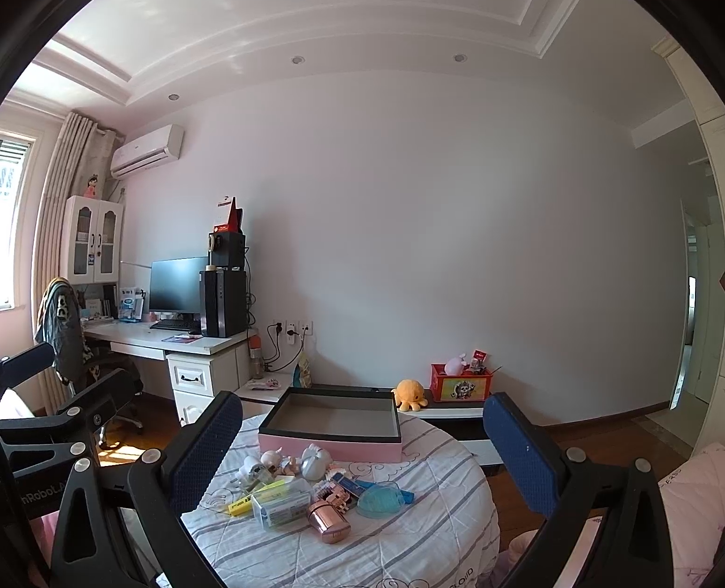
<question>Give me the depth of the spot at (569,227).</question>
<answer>Depth: 1.59 m.</answer>
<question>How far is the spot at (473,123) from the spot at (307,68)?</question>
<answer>Looks like 1.23 m.</answer>
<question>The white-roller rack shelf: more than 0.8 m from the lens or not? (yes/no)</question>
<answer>I can't spot any white-roller rack shelf.</answer>
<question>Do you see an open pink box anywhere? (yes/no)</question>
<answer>yes</answer>
